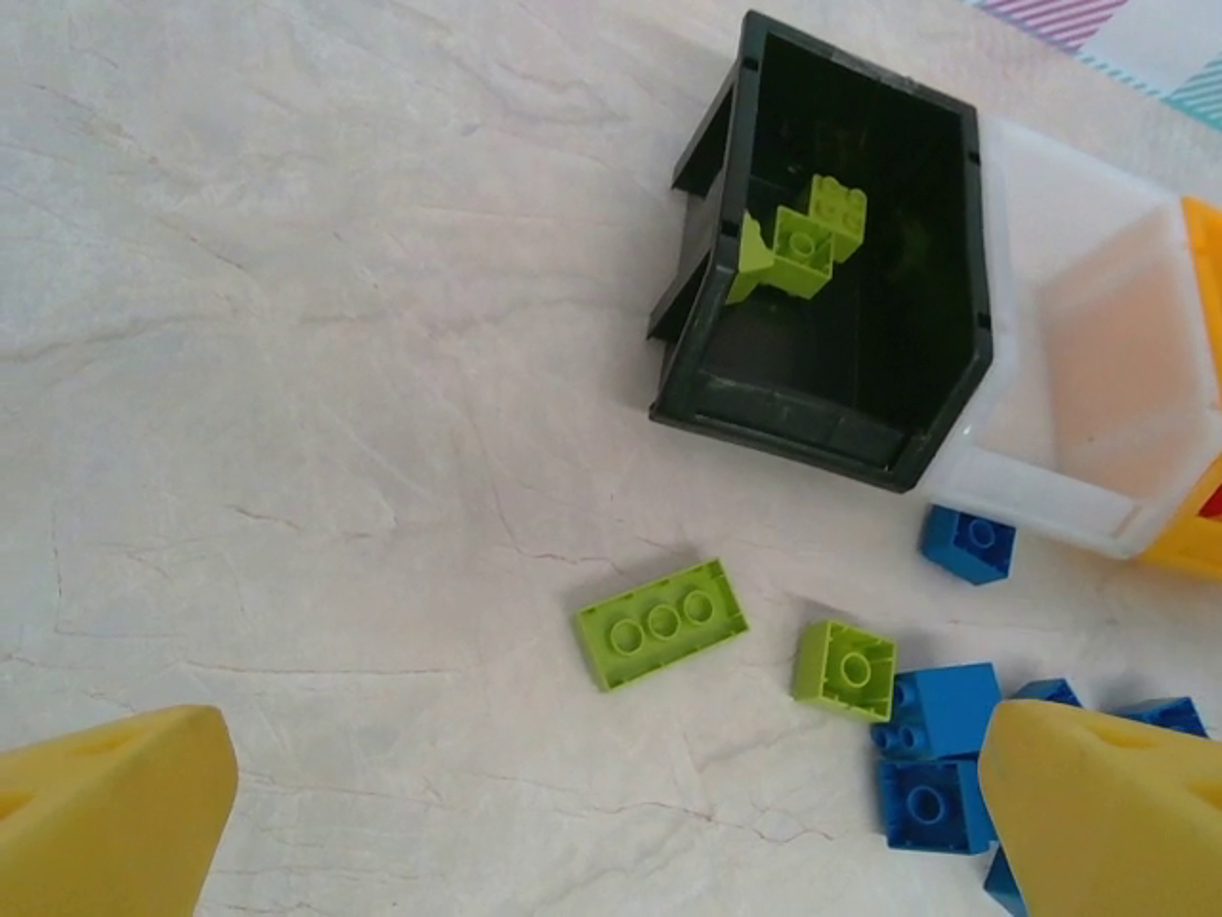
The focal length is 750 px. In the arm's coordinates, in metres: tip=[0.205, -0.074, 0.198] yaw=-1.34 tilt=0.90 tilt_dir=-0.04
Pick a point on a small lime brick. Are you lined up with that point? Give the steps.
Small lime brick: at (844, 669)
Going straight down, the gripper lands at: (429, 765)
Offset right in the picture ≈ 0.159 m
Offset up in the picture ≈ 0.035 m
Picture right, in the arm's axes = (cos(yaw), sin(yaw)) = (cos(-1.34), sin(-1.34)) = (0.229, -0.973)
Picture up, in the arm's axes = (-sin(yaw), cos(yaw)) = (0.973, 0.229)
Move = offset right × picture right + offset up × picture up = 0.159 × (0.229, -0.973) + 0.035 × (0.973, 0.229) = (0.070, -0.147) m
New position = tip + move = (0.205, -0.074) + (0.070, -0.147) = (0.275, -0.221) m
Length of the move = √(0.070² + (-0.147)²) = 0.163 m
Lined up (within 0.02 m)? 0.163 ≥ 0.02, so no
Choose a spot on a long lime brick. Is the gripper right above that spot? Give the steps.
Long lime brick: at (659, 621)
Going straight down, the gripper lands at: (429, 765)
Offset right in the picture ≈ 0.081 m
Offset up in the picture ≈ 0.052 m
Picture right, in the arm's axes = (cos(yaw), sin(yaw)) = (cos(-1.34), sin(-1.34)) = (0.229, -0.973)
Picture up, in the arm's axes = (-sin(yaw), cos(yaw)) = (0.973, 0.229)
Move = offset right × picture right + offset up × picture up = 0.081 × (0.229, -0.973) + 0.052 × (0.973, 0.229) = (0.069, -0.067) m
New position = tip + move = (0.205, -0.074) + (0.069, -0.067) = (0.274, -0.141) m
Length of the move = √(0.069² + (-0.067)²) = 0.096 m
Lined up (within 0.02 m)? 0.096 ≥ 0.02, so no
